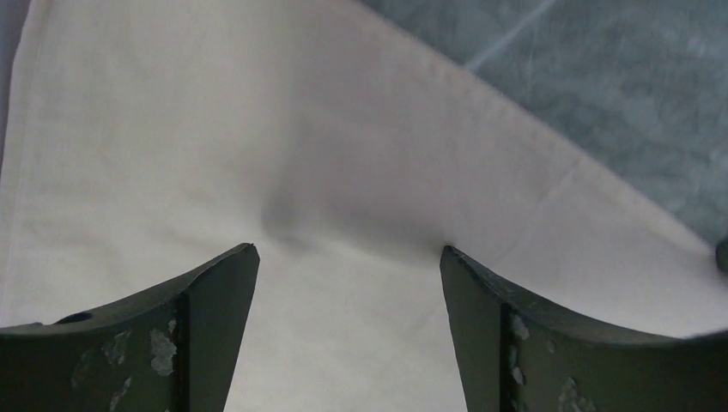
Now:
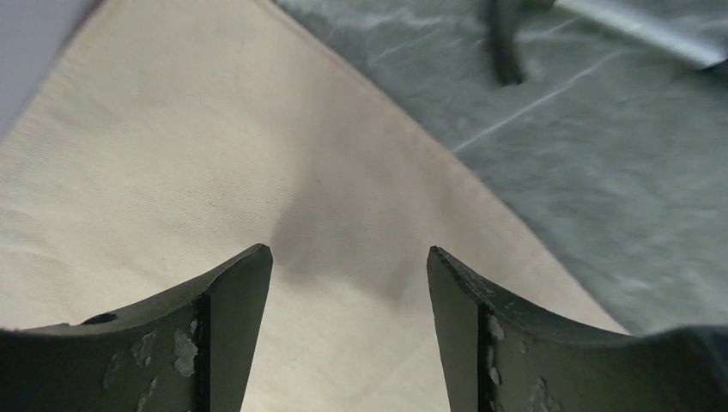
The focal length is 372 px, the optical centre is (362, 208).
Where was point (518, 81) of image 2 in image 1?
out of view
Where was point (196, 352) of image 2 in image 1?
on the gripper
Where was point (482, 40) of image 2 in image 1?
out of view
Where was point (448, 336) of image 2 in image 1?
on the gripper
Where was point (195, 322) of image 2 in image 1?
on the gripper
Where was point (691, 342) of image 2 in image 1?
on the gripper
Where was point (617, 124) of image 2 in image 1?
out of view
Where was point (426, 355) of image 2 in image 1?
hidden
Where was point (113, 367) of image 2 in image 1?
on the gripper
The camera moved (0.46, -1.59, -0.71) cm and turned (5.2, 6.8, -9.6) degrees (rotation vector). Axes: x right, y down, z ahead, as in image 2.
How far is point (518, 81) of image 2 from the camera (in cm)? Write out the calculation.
Match in image 1: out of view, so can't triangulate
Depth by eye ≈ 13.2 cm
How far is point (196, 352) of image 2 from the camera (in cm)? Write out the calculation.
Match in image 1: it moves with the camera, so can't triangulate
Depth by eye ≈ 8.3 cm
